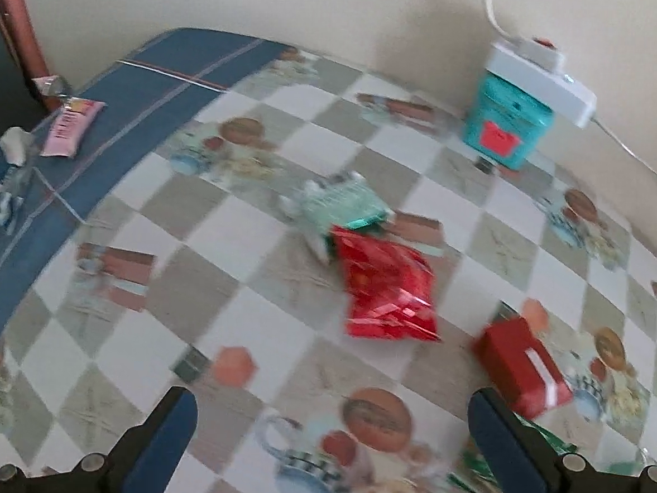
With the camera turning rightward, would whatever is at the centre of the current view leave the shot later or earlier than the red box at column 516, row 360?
earlier
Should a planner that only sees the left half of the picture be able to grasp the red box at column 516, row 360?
no
